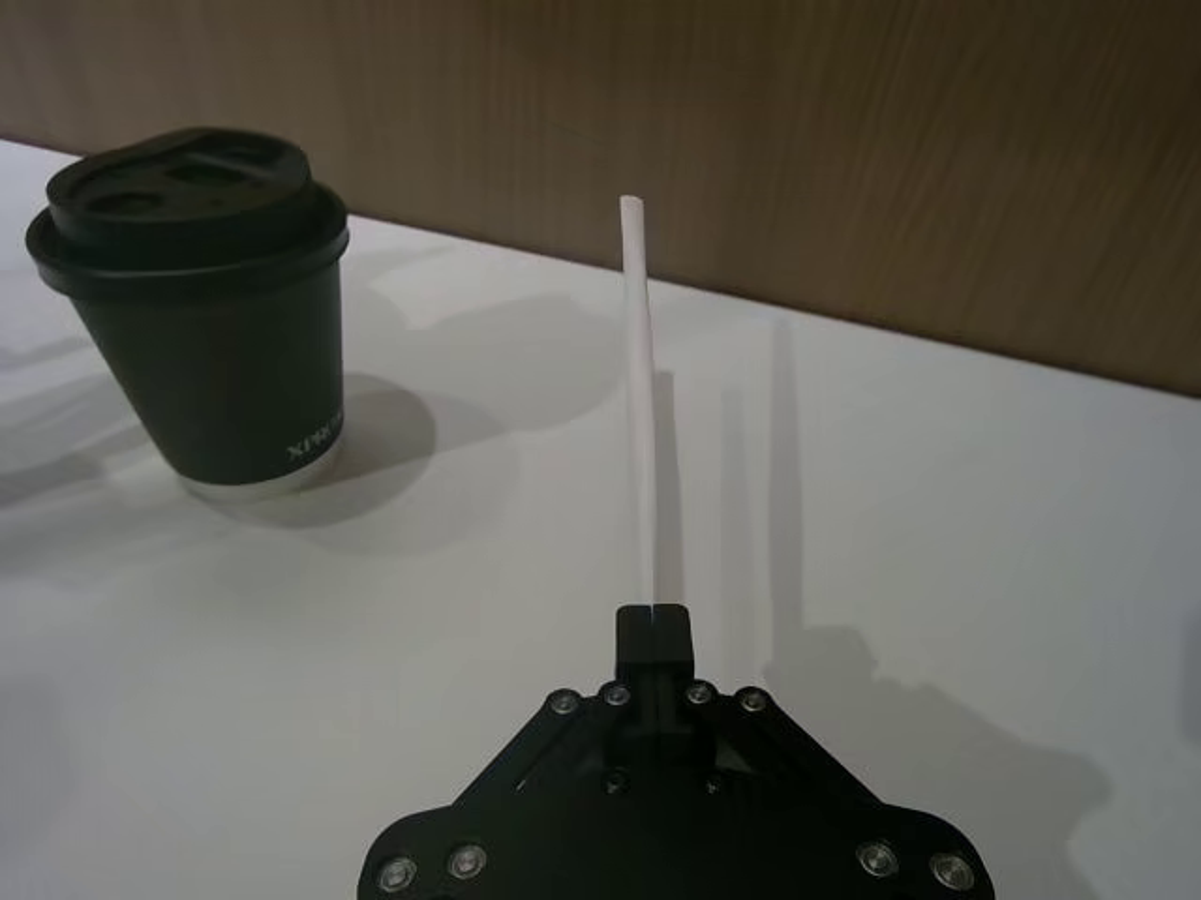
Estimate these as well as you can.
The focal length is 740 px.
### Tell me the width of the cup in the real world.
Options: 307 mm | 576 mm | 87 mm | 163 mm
87 mm

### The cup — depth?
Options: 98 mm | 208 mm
208 mm

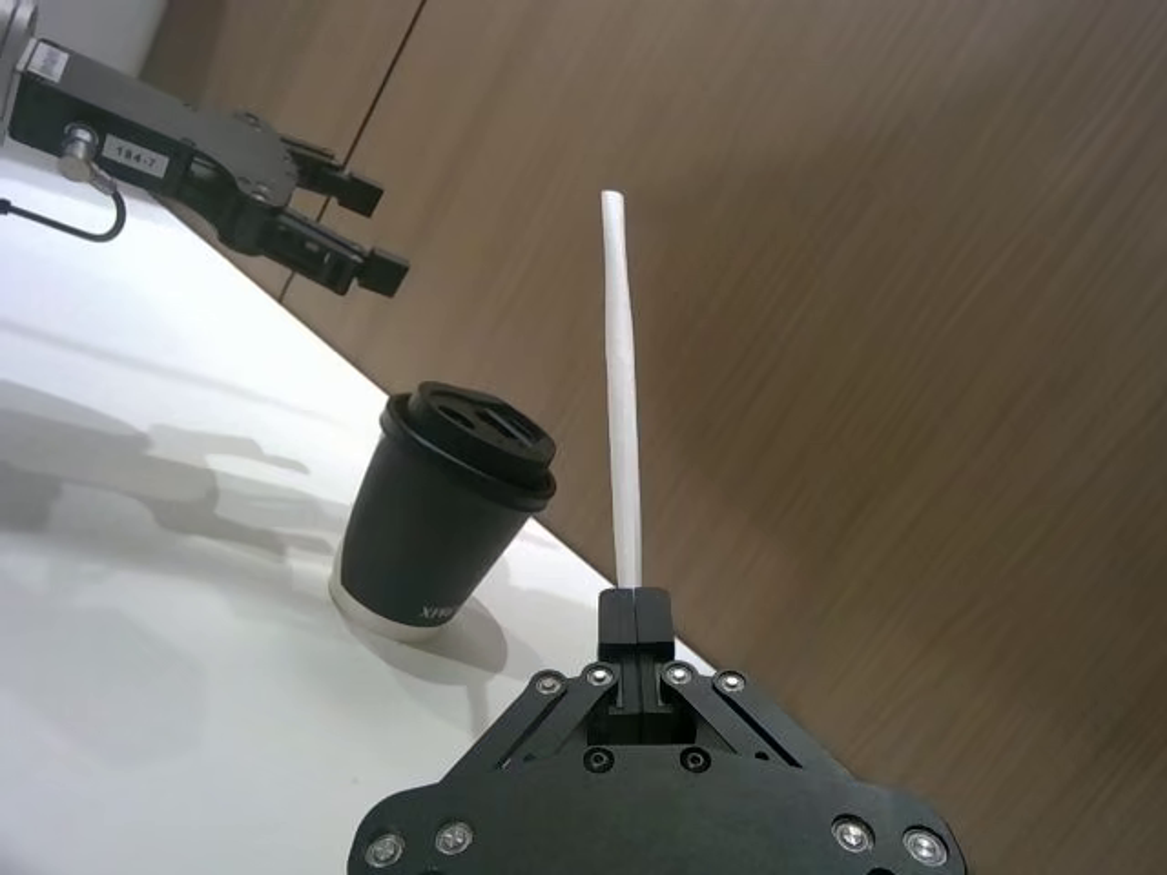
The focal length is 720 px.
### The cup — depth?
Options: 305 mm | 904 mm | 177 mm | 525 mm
305 mm

